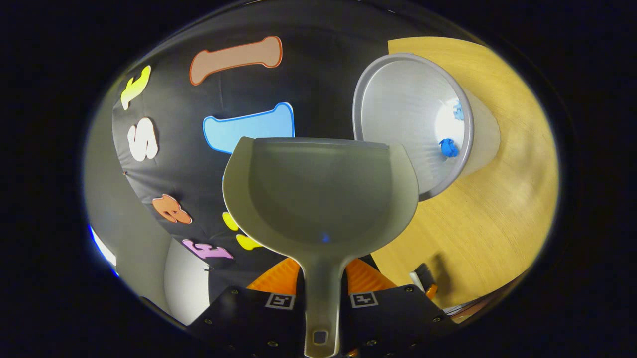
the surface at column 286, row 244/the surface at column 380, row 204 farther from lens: the surface at column 380, row 204
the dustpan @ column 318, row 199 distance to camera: 14.2 cm
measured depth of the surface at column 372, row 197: 14.3 cm
